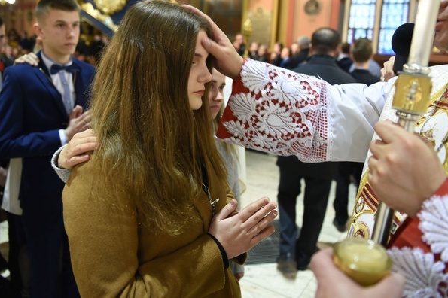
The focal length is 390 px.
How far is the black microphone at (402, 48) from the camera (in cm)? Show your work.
Edge pixels: (404, 23), (395, 74)
True span across the line of sight ~ 18.6 cm
Span in the image = sqrt((404 - 395)**2 + (74 - 23)**2) = 52 px
Depth = focal length * true span / span in the image = 390 * 18.6 / 52 = 139.5 cm
